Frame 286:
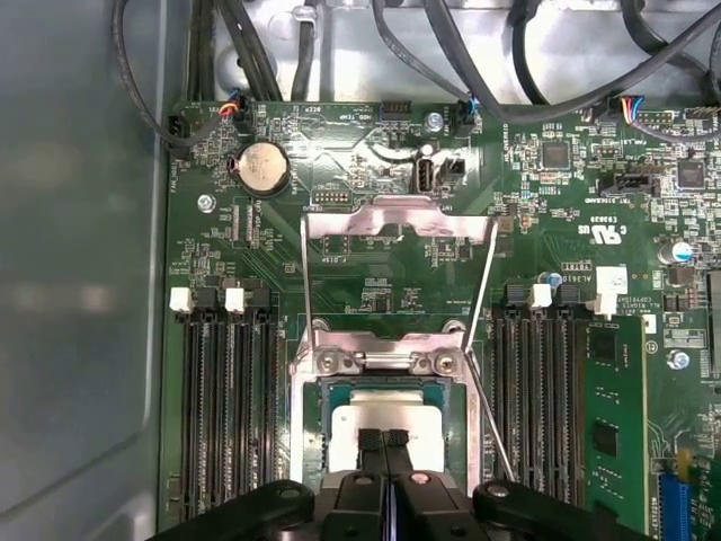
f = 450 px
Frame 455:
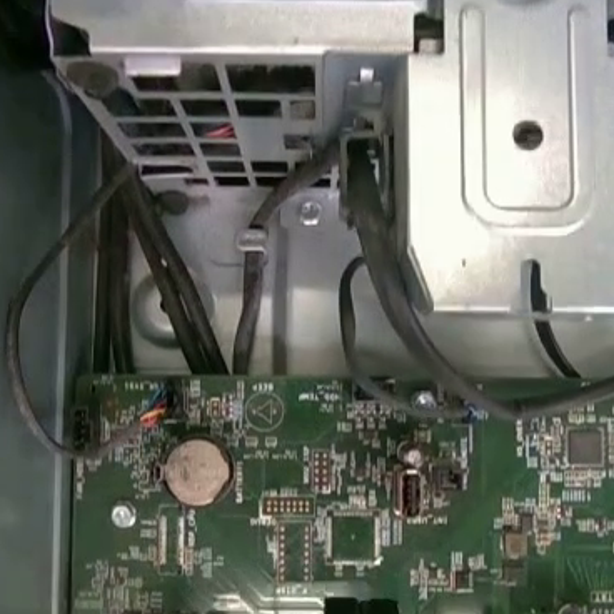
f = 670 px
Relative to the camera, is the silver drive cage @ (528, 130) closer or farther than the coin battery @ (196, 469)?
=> closer
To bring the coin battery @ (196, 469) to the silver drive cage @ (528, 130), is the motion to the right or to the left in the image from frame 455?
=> right
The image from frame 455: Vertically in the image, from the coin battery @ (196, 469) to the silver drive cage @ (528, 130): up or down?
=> up
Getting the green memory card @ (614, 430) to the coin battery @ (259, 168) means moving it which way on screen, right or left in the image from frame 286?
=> left
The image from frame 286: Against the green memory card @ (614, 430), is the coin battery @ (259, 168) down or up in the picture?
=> up
